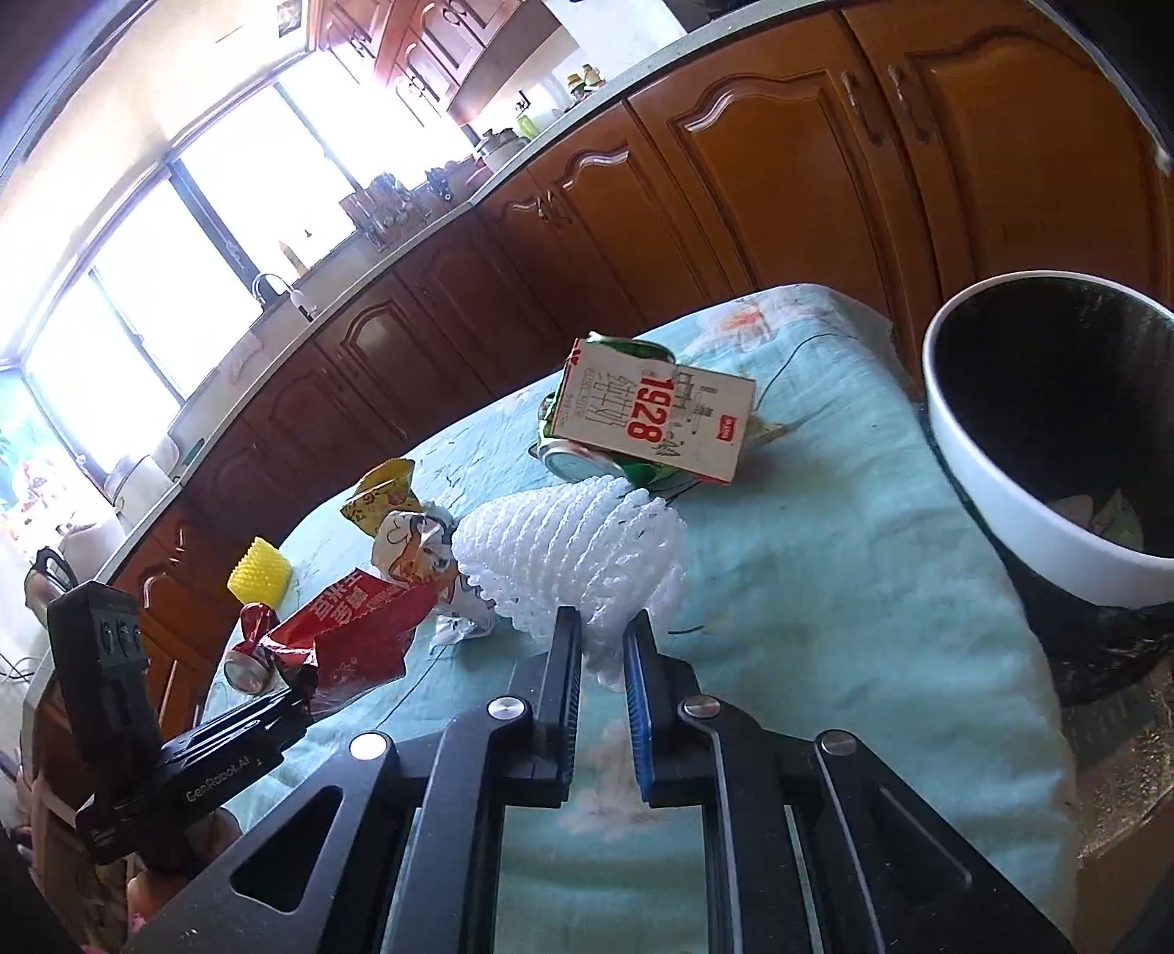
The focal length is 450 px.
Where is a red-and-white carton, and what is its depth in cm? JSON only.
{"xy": [654, 419], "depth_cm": 19.7}
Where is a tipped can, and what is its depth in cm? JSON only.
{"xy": [580, 459], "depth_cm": 22.3}
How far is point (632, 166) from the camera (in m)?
0.730
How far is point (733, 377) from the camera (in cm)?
18.6
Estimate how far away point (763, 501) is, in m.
0.189
